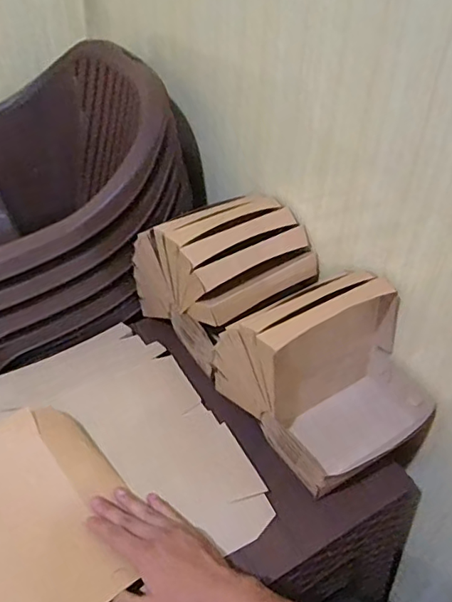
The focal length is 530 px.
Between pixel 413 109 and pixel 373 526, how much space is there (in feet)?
1.548

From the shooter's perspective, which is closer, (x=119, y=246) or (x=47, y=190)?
(x=119, y=246)

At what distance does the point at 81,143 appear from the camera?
1.078m

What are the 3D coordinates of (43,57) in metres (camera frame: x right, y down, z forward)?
(-0.407, -0.543, 1.230)

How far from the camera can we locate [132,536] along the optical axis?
53.7cm

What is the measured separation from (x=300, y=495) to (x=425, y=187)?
0.368 meters

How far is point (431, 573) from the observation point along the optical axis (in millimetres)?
724

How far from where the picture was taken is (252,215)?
73.7cm

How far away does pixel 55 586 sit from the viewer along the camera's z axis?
513mm

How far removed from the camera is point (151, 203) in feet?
2.693

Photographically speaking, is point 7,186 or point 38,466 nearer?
point 38,466

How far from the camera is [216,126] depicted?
2.847ft

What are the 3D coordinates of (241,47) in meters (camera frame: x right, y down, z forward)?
(0.022, -0.346, 0.744)

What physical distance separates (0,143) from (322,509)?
95.9 centimetres

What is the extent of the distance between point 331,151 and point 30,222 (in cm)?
75.8

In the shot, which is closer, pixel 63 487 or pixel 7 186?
pixel 63 487

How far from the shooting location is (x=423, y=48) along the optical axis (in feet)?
1.640

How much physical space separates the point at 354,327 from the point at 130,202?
0.365 metres

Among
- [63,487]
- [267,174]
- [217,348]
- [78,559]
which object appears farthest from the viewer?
[267,174]

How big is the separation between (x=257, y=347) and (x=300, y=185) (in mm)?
270

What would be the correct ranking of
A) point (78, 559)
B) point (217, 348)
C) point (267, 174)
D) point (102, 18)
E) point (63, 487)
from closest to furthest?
1. point (78, 559)
2. point (63, 487)
3. point (217, 348)
4. point (267, 174)
5. point (102, 18)

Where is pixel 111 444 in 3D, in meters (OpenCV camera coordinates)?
(-0.143, 0.180, 0.663)

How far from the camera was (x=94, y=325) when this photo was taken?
85.8cm
